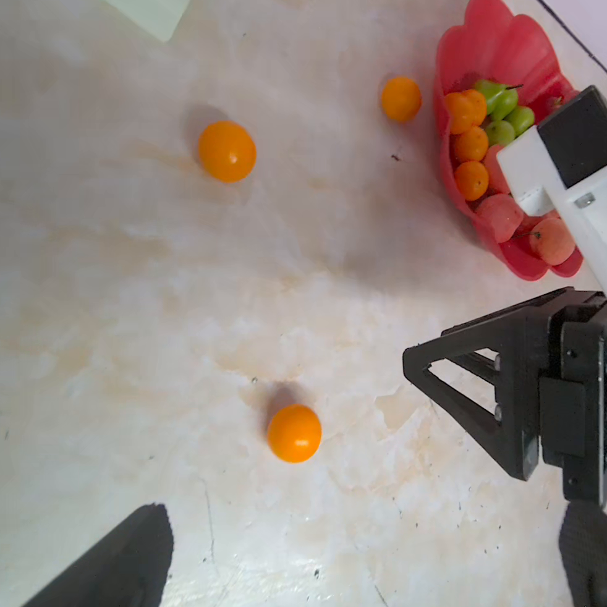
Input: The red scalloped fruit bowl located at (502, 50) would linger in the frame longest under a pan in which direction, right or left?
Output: right
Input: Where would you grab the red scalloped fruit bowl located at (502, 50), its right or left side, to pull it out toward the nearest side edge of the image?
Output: right
